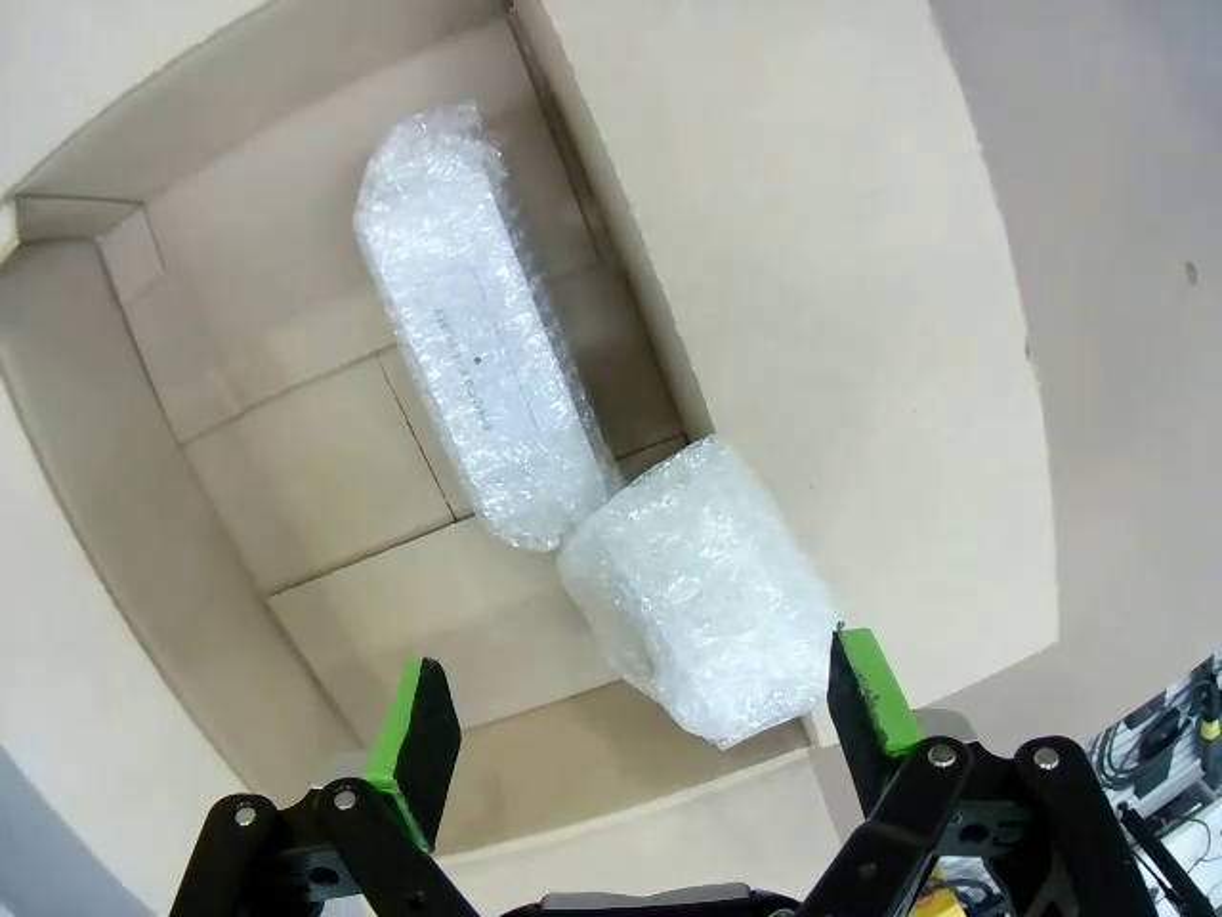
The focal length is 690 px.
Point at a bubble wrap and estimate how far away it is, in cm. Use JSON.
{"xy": [489, 363], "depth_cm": 24.0}
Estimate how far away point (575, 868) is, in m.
0.295
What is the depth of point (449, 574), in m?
0.352
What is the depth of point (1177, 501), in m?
0.375
